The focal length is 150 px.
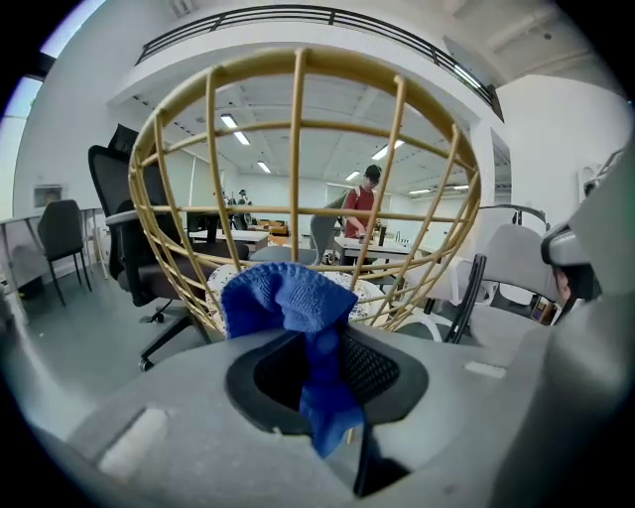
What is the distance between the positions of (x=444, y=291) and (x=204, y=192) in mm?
5617

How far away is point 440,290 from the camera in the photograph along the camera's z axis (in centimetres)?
58.3

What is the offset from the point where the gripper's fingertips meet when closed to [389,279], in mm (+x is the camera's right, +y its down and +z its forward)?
(702, 205, 1298)

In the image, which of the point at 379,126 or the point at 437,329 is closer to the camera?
the point at 437,329

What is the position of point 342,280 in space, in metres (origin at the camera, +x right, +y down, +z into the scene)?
(0.076, 0.084, 0.460)

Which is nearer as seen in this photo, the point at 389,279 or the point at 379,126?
the point at 389,279

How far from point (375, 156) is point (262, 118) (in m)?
2.544

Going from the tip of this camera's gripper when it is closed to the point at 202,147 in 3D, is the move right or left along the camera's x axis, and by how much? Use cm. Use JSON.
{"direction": "left", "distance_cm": 321.6}

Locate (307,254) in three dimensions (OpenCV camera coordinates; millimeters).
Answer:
(-65, 6, 860)

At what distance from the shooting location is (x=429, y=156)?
281.6 centimetres

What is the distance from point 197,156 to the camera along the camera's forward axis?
118.70 inches

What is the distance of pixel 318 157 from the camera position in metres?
4.030

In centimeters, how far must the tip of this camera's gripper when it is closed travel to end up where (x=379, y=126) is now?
320.6

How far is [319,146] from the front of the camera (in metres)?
3.355

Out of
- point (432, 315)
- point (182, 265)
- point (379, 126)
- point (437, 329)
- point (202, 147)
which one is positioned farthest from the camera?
point (202, 147)

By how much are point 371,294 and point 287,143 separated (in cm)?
423.4

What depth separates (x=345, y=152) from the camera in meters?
3.563

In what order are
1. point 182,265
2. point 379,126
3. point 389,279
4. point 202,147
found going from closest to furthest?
point 182,265, point 389,279, point 379,126, point 202,147

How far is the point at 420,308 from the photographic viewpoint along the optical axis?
3.115 ft

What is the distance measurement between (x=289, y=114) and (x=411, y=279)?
125.20 inches

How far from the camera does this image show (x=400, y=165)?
3758 millimetres

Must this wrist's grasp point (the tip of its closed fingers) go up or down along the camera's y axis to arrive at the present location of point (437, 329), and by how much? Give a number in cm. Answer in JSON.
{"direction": "down", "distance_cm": 41.3}

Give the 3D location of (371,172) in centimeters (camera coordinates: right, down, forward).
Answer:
(55.6, -85.2, 141.2)

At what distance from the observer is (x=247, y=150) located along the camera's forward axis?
3.675 metres

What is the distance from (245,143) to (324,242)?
340.5cm

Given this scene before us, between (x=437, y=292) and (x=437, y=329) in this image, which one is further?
(x=437, y=329)

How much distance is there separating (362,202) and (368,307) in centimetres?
148.5
